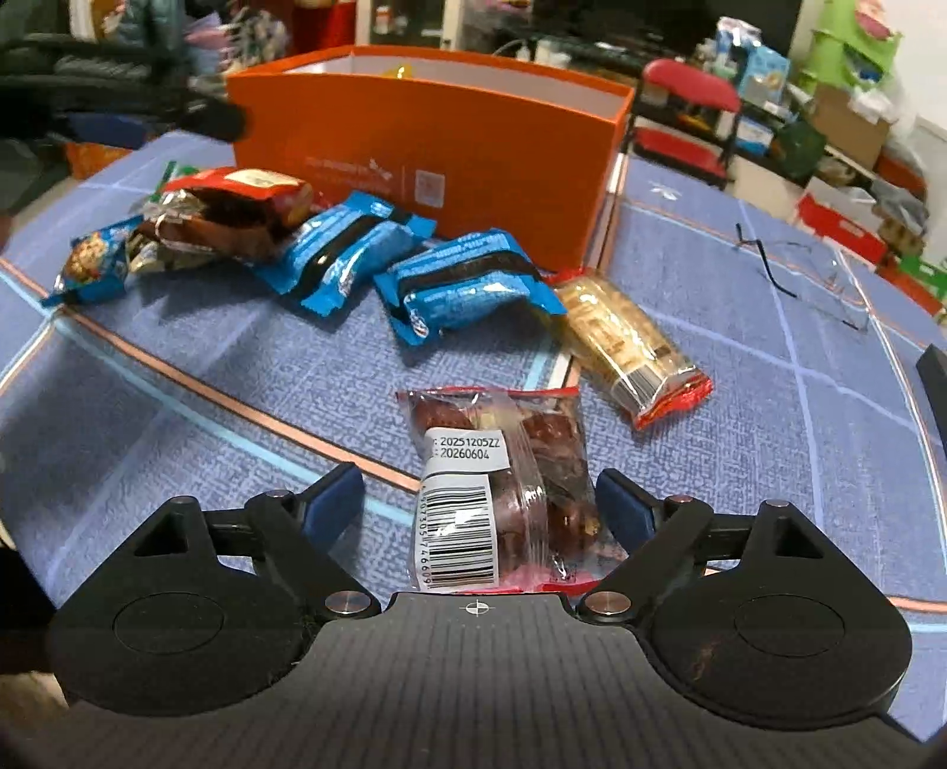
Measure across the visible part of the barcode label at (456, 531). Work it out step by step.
True span ≈ 2.2 cm
Edges: (415, 534), (495, 530)
Span in pixels = √((495 - 415)² + (534 - 530)²) = 80 px
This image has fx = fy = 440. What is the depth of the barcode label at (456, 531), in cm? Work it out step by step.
Depth = focal length × true span / span in pixels = 440 × 2.2 / 80 = 12.1 cm
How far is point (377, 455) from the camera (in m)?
0.172
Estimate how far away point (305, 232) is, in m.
0.233
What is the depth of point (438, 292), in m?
0.199
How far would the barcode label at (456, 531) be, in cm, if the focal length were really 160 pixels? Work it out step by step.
Depth = focal length × true span / span in pixels = 160 × 2.2 / 80 = 4.4 cm
